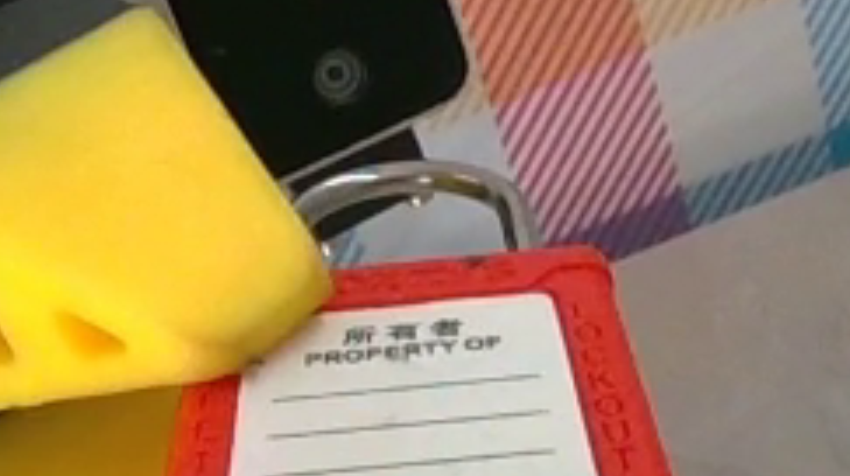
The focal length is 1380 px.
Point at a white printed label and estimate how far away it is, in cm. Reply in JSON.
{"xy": [428, 414], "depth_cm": 10.6}
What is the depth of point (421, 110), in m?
0.21
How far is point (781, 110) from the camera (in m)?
0.75
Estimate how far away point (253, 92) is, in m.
0.20
